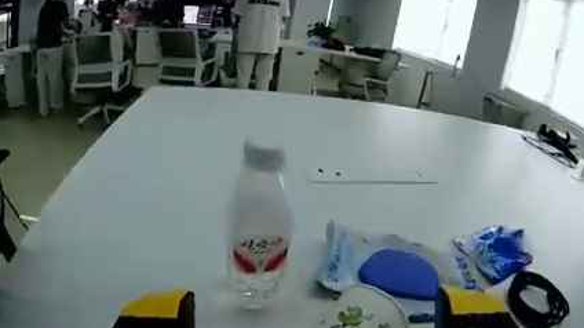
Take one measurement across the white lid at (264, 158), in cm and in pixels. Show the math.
Real span: about 2.9 cm
Edges: (243, 151), (282, 164)
Span in pixels = sqrt((282 - 243)^2 + (164 - 151)^2) = 41 px
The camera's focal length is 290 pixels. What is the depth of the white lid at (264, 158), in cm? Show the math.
Distance from the camera = focal length * real span / span in pixels = 290 * 2.9 / 41 = 20.5 cm
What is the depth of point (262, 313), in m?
0.263
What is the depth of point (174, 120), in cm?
65.9
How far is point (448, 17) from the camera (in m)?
3.246
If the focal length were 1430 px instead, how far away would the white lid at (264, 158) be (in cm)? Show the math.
Distance from the camera = focal length * real span / span in pixels = 1430 * 2.9 / 41 = 101.1 cm
